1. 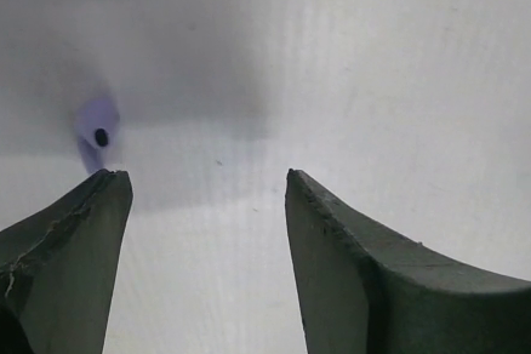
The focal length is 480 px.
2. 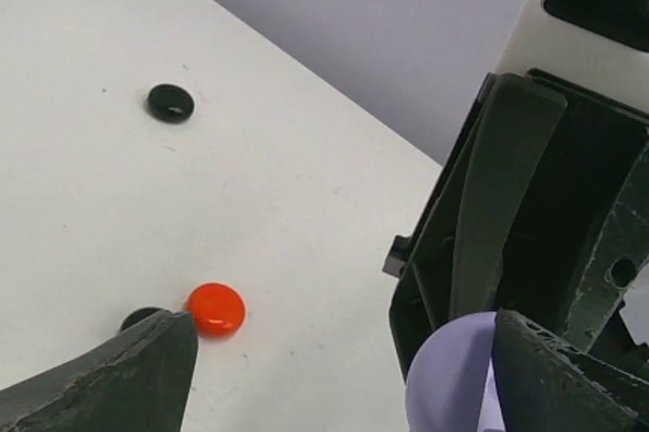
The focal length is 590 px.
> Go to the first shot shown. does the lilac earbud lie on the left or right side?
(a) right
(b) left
(b)
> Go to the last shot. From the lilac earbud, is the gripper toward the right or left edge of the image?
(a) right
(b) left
(b)
